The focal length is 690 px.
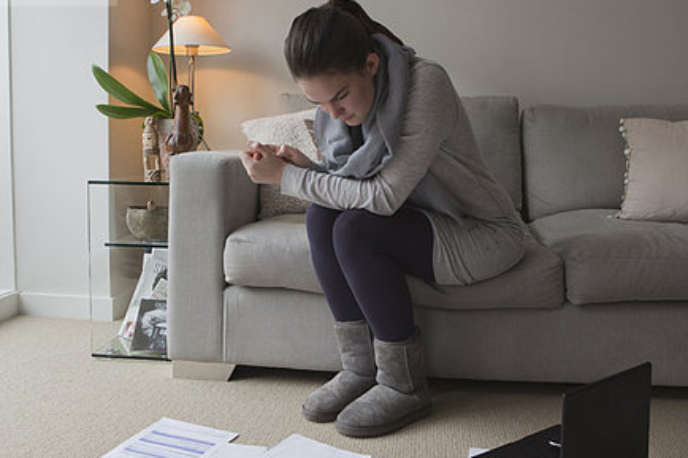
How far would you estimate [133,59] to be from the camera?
267cm

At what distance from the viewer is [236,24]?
2758 mm

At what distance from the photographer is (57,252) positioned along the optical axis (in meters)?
2.52

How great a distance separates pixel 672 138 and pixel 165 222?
1550 mm

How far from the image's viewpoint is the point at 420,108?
1.49 meters

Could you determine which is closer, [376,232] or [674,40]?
[376,232]

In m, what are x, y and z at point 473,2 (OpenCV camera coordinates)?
(0.50, -0.87, 2.63)

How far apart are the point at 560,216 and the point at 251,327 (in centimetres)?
102

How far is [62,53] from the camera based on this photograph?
96.2 inches

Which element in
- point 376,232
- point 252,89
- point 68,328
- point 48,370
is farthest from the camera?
point 252,89

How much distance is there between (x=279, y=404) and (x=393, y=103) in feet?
2.53

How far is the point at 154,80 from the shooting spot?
2384 millimetres

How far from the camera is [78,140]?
2.47 metres

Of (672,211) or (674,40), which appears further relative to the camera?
(674,40)

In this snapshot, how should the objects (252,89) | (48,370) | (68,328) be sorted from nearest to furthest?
(48,370) < (68,328) < (252,89)

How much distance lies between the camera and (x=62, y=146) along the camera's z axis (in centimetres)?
247

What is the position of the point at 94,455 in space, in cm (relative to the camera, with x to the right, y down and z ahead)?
(-50, 45, 141)

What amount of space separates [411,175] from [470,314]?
0.42 metres

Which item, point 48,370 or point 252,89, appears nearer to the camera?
point 48,370

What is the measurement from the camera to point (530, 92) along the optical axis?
264 centimetres

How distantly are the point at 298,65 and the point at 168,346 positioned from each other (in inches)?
34.1

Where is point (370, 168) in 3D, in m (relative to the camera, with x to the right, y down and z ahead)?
(0.06, -0.14, 1.55)

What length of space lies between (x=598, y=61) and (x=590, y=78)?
7 centimetres
